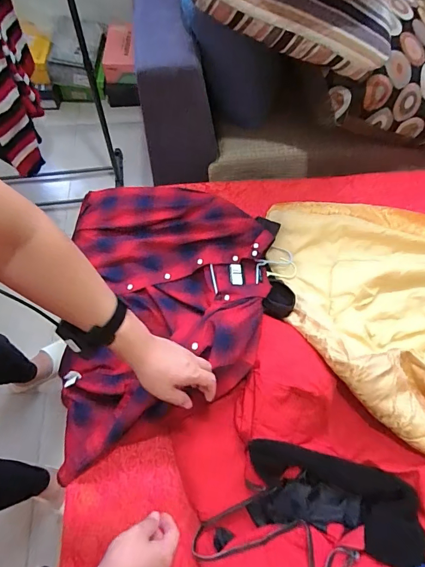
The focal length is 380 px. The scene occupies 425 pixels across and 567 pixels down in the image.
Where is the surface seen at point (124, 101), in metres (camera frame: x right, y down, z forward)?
(-0.432, -0.893, 1.774)

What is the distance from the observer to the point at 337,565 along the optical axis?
68.5cm

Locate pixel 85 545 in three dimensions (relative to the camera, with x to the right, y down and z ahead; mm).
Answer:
(-242, 488, 757)

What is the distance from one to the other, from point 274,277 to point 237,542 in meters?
0.538

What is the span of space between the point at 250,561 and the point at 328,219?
2.444 feet

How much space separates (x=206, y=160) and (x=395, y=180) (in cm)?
55.6

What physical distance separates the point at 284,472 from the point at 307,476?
0.146 feet

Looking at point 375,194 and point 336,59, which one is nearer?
point 336,59

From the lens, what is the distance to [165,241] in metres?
0.941

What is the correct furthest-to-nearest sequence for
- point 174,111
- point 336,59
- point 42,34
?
point 42,34, point 174,111, point 336,59

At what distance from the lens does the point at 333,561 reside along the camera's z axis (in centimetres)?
68.9

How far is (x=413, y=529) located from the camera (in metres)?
0.717

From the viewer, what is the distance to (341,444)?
799 mm

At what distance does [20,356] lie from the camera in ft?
3.822

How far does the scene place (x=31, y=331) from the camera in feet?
4.233

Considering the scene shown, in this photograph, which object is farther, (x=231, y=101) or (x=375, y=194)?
(x=231, y=101)

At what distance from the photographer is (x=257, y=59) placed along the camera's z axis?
103.0 centimetres

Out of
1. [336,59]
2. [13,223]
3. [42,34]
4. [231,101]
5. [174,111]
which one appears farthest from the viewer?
[42,34]

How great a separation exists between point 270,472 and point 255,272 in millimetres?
425

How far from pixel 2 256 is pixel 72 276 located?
0.273 ft

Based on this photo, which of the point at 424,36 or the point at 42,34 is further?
the point at 42,34

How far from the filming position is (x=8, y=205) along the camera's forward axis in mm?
376

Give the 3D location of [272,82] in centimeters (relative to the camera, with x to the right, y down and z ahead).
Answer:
(17.8, -60.2, 110.1)
